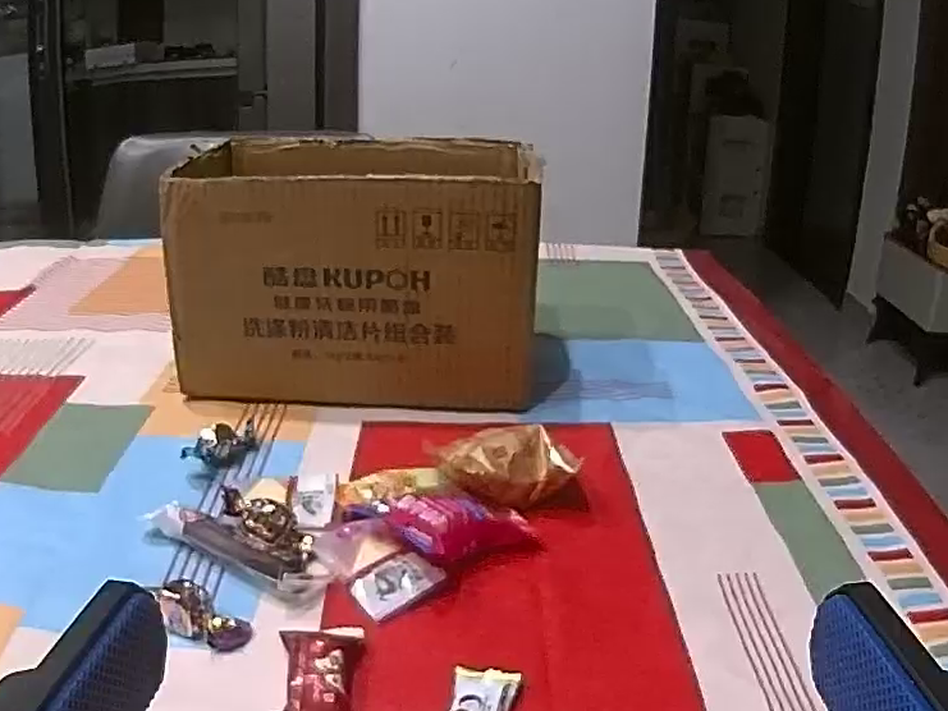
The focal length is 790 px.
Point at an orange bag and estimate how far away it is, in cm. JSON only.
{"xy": [511, 466], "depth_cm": 39.1}
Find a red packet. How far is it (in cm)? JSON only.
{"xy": [321, 680], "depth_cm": 27.0}
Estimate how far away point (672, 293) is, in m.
0.730
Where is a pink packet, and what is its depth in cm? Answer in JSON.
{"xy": [453, 527], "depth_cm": 34.8}
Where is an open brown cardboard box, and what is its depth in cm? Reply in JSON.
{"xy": [357, 290], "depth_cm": 46.8}
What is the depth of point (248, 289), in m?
0.468
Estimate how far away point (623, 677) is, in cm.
30.1
